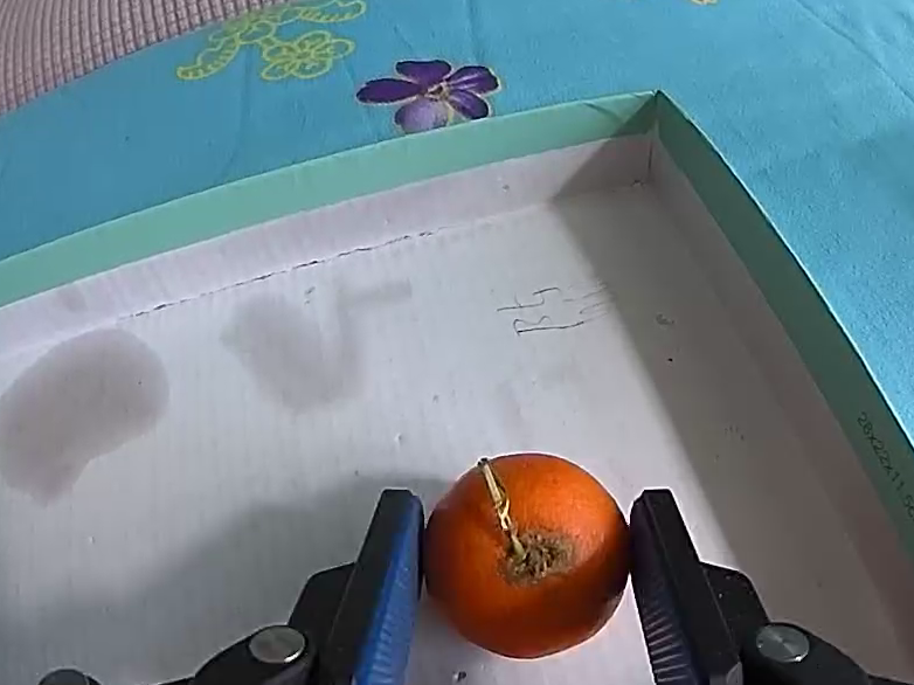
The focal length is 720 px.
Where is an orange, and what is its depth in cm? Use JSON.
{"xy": [525, 544], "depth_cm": 10.9}
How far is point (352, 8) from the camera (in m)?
0.279
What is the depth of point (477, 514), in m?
0.112
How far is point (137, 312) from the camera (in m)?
0.184
